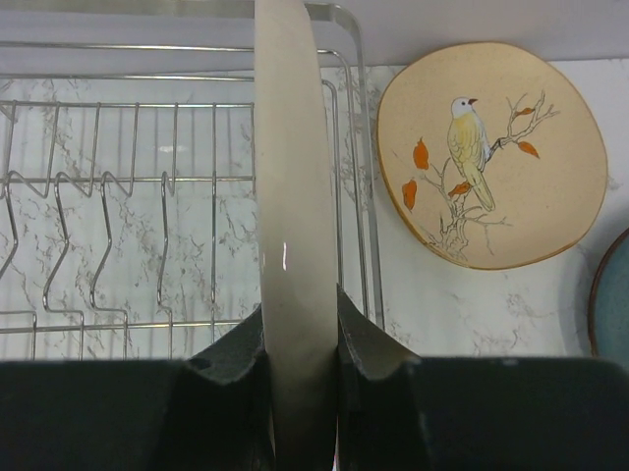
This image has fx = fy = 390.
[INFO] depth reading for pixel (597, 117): 364 mm.
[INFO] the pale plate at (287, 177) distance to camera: 80 mm.
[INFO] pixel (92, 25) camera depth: 257 mm.
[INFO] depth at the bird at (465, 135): 338 mm.
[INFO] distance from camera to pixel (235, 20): 266 mm.
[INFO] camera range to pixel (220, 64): 316 mm.
